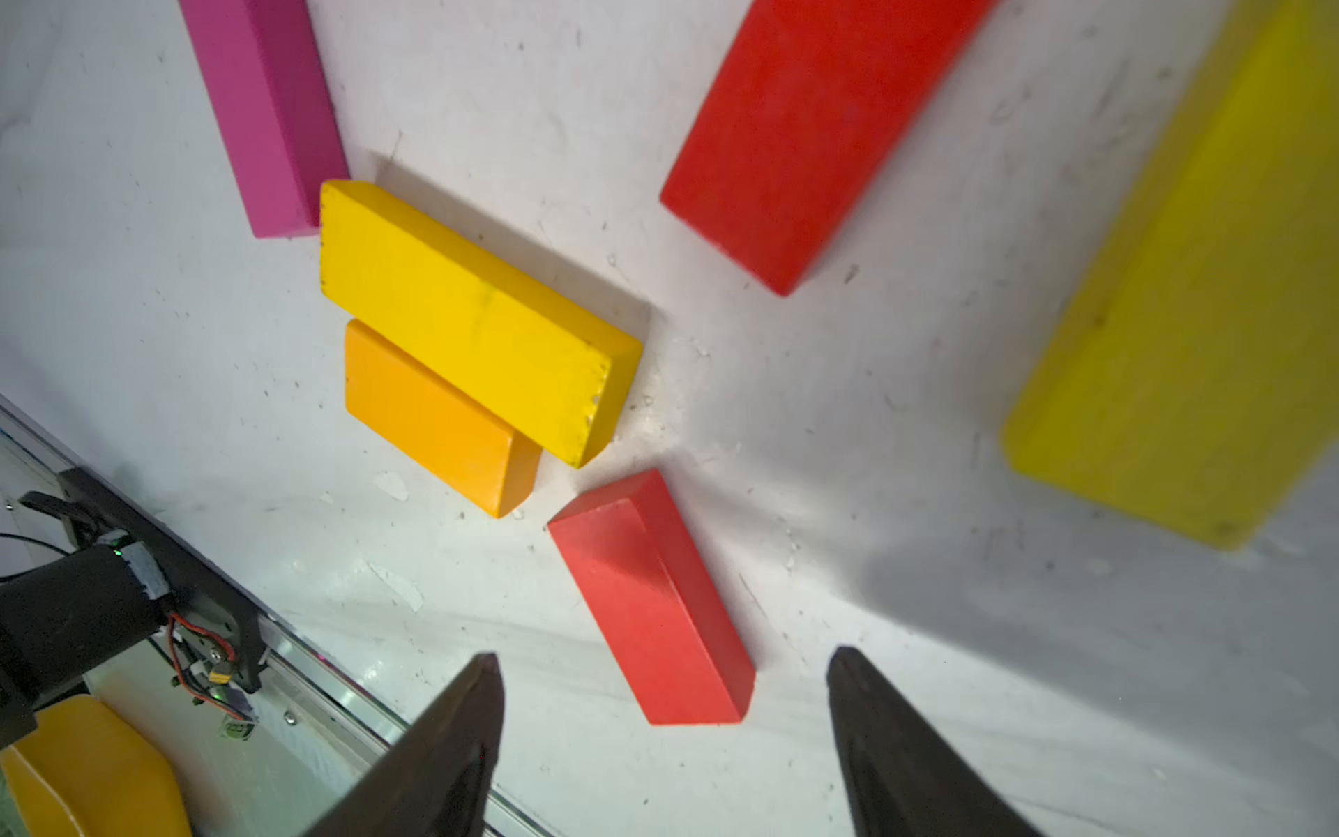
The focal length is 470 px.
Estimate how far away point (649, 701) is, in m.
0.128
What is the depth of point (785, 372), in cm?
10.0
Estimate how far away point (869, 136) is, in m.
0.068
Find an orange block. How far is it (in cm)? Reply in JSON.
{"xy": [434, 420], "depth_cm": 12.7}
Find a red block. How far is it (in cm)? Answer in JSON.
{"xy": [653, 594], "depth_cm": 11.5}
